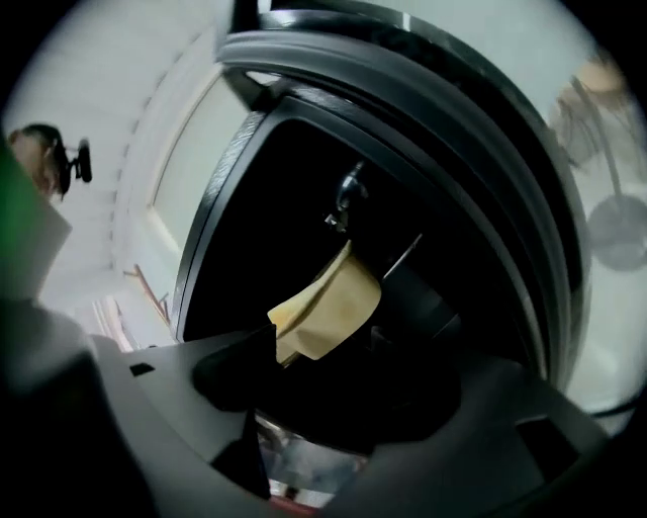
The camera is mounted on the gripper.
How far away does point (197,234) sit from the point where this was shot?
0.115 m

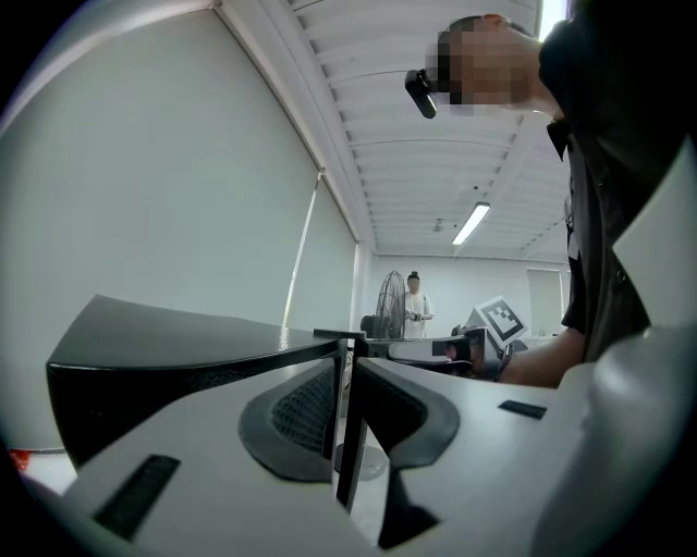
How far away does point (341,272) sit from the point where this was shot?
2.278 m

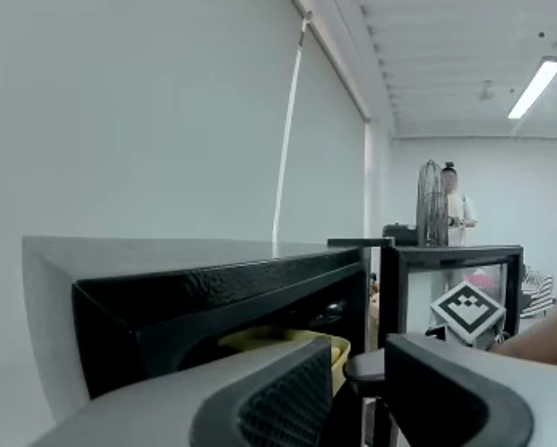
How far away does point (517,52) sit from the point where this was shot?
1.188 m

